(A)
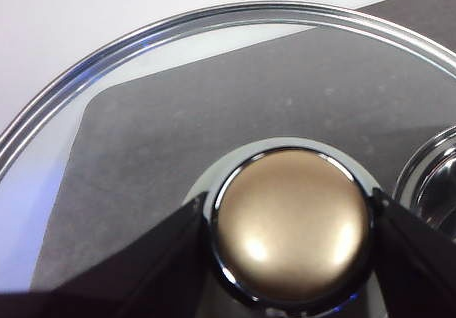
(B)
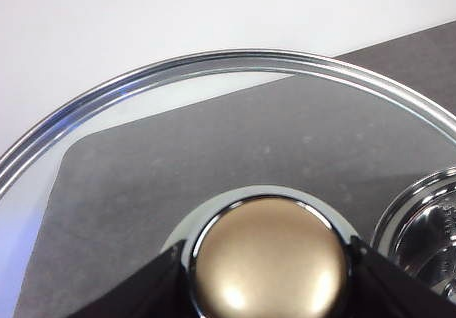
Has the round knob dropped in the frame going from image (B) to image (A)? no
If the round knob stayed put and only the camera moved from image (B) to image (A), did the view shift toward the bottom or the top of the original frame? the bottom
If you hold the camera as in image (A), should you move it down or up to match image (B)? up
